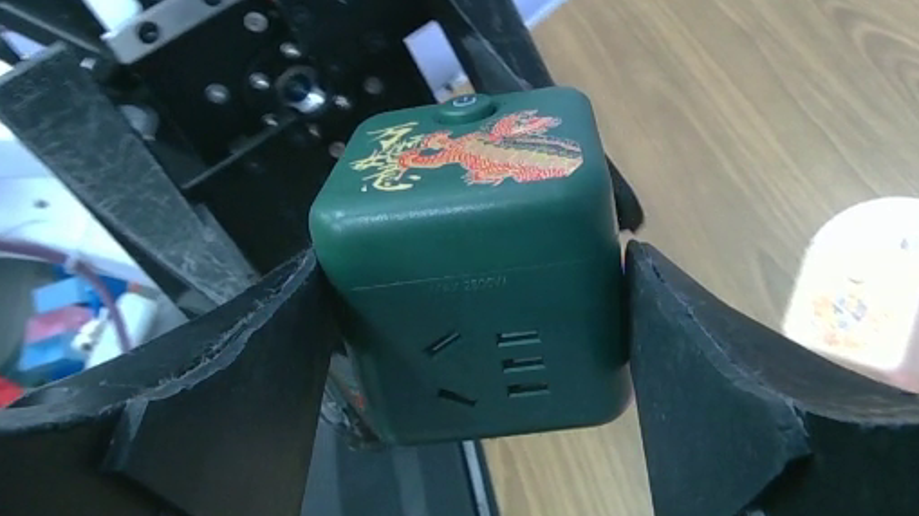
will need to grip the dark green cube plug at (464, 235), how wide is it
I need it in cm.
Maybe 5.3 cm.
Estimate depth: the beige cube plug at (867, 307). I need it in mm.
Estimated at 327 mm.
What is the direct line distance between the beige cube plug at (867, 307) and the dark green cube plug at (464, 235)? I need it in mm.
Best guess: 271 mm.
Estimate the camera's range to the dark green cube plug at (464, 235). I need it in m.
Looks like 0.126 m.
